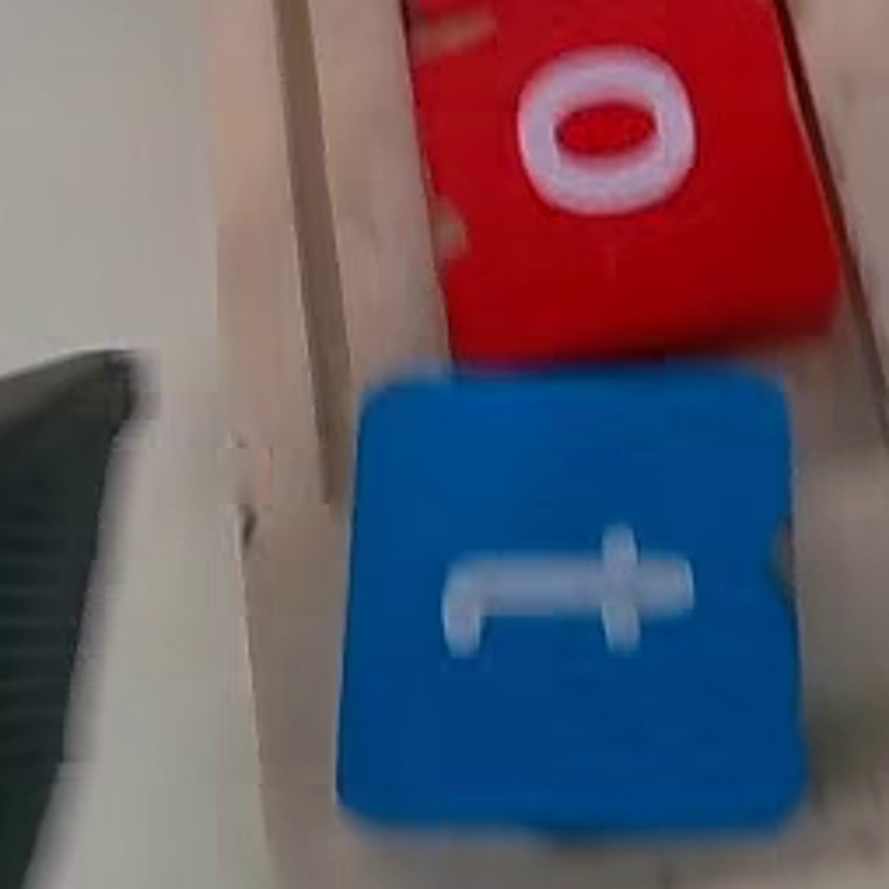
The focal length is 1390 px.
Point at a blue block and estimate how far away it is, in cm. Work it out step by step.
Pixel: (572, 649)
Edges: (572, 379), (572, 831)
Size in pixels = 831 - 379 = 452 px
True size ≈ 3.0 cm
Distance = focal length * true size / size in pixels = 1390 * 3.0 / 452 = 9.2 cm
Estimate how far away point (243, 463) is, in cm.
11.0
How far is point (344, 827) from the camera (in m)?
0.098
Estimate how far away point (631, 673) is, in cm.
9.1
